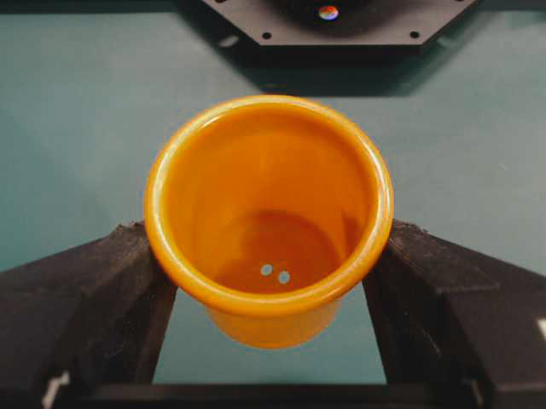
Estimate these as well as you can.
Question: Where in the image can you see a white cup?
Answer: I can't find the white cup in this picture.

Question: Need depth of the cup at pixel 269,217 from the camera.
Answer: It's 16.2 cm away.

Question: Let me know whether the surface at 52,43 is farther from the camera than 70 cm.
Answer: no

